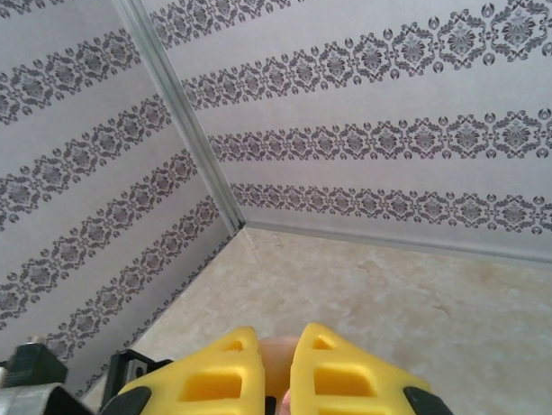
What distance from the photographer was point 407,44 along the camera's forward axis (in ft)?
1.596

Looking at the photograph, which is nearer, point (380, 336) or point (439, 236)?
point (380, 336)

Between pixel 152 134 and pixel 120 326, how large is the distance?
1.359 ft

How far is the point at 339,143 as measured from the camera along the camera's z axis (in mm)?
647

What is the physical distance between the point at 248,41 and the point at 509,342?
609mm

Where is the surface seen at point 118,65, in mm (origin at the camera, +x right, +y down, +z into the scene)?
(-312, -281, 702)

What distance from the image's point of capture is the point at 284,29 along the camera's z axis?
574 millimetres

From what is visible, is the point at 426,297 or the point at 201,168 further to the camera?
the point at 201,168

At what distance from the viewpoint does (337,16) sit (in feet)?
1.695

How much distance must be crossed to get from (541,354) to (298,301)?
35.6 centimetres

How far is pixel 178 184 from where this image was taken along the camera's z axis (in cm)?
83.3

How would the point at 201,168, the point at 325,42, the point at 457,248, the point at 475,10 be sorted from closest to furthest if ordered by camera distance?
1. the point at 475,10
2. the point at 325,42
3. the point at 457,248
4. the point at 201,168

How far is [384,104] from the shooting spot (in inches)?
21.87

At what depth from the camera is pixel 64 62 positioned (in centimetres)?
62.7

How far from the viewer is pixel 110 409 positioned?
58mm

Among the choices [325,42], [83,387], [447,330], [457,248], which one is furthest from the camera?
[83,387]

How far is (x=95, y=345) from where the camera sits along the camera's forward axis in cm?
70.4

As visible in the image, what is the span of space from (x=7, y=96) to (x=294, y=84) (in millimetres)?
470

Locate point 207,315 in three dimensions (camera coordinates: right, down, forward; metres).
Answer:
(-0.134, 0.211, 0.691)

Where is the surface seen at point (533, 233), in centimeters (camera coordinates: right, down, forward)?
(39.8, 4.0, 54.0)

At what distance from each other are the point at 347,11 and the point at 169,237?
0.589 meters

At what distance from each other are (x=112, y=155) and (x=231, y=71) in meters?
0.289

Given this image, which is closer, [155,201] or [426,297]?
[426,297]
